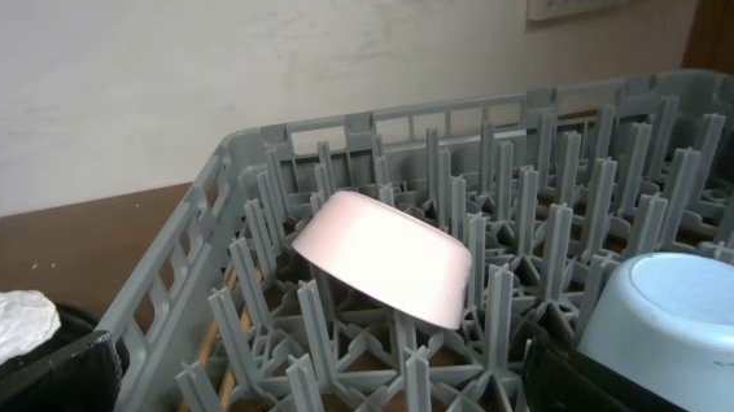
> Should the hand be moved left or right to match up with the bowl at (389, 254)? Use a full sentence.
With respect to the fingers, the bowl at (389, 254) is located on the right.
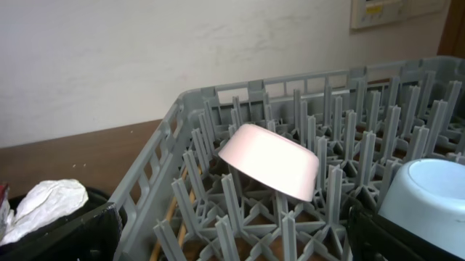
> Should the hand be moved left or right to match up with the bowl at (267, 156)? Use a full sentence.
With respect to the fingers, the bowl at (267, 156) is located on the right.
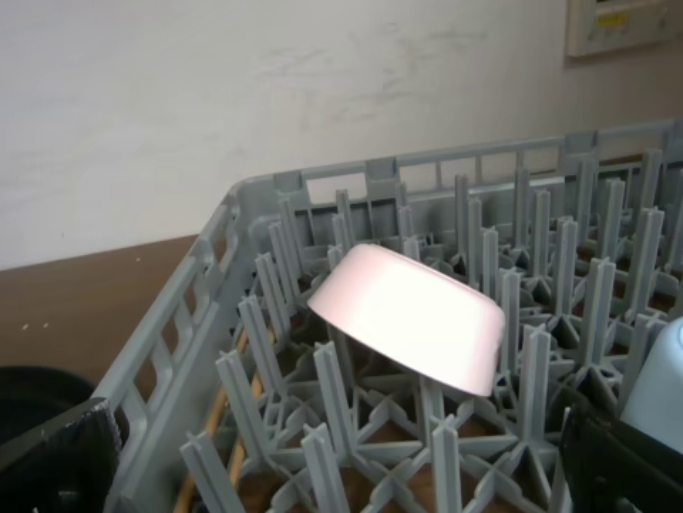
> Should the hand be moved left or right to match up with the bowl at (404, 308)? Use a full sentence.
With respect to the fingers, the bowl at (404, 308) is located on the right.
